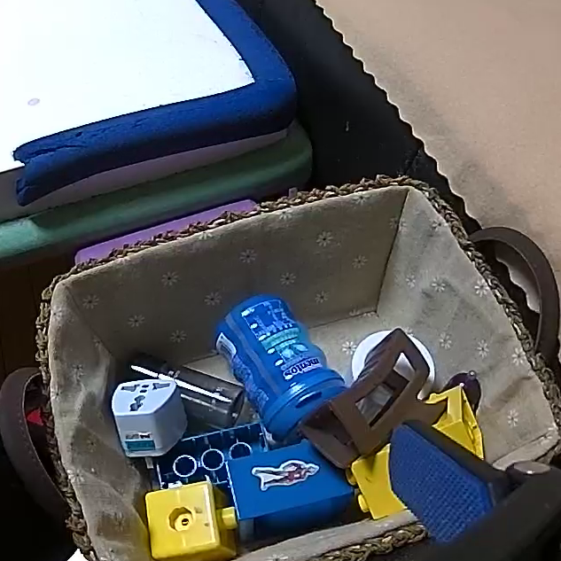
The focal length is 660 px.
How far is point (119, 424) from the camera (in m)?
0.333
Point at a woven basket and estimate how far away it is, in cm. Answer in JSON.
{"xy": [430, 214], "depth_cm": 34.4}
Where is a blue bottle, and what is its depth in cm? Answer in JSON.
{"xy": [274, 363], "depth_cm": 34.2}
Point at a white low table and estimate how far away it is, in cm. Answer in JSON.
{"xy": [3, 49], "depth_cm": 54.8}
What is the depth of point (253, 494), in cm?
28.9
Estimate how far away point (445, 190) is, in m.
0.353
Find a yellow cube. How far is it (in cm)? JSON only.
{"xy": [188, 524], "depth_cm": 31.0}
